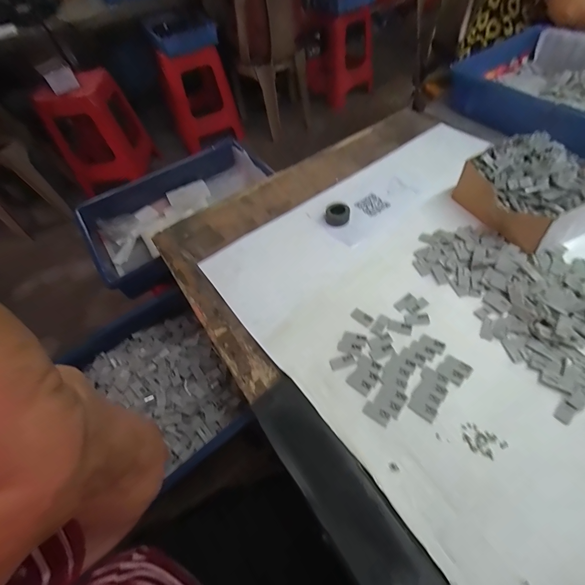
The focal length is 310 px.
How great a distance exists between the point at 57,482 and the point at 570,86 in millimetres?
970

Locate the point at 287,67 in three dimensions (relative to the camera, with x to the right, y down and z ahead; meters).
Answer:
(-0.026, -1.308, 1.791)

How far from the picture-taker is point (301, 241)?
1.569 ft

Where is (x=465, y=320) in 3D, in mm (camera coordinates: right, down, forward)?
(214, 35, 382)

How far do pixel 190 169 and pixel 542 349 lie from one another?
833mm

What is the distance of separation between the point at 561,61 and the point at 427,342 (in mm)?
787

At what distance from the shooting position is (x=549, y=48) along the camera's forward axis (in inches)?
27.35

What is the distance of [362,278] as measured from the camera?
1.427 ft

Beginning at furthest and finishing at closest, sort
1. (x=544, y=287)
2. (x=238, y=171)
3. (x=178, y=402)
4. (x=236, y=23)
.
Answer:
1. (x=236, y=23)
2. (x=238, y=171)
3. (x=178, y=402)
4. (x=544, y=287)

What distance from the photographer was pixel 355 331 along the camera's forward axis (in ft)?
1.254

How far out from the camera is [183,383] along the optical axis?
492mm

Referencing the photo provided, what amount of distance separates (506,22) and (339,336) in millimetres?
1184

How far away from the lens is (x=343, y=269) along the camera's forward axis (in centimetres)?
44.8

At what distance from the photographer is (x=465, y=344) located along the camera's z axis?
14.22 inches

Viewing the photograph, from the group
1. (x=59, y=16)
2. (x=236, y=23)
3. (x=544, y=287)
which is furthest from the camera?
(x=59, y=16)

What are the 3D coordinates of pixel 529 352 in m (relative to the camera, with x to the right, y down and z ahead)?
(0.266, 0.068, 0.347)

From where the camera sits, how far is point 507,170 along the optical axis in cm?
42.9

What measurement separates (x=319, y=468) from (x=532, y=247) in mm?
384

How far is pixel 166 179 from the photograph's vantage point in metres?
0.812

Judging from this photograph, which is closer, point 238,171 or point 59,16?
point 238,171

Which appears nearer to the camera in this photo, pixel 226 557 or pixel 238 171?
pixel 226 557

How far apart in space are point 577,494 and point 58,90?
2369 millimetres

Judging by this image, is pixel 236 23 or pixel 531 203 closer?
pixel 531 203
